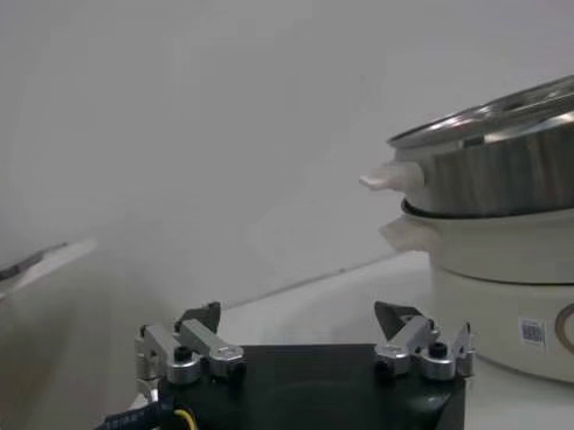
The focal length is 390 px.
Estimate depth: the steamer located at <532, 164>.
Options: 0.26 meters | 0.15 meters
0.26 meters
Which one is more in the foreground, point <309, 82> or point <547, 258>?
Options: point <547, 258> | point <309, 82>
point <547, 258>
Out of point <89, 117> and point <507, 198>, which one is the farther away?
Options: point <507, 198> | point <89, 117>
point <89, 117>
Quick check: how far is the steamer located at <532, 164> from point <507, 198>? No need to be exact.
0.03 meters.
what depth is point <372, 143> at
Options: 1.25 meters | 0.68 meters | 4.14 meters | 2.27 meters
0.68 meters
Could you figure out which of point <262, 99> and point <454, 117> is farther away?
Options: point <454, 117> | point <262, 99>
point <262, 99>
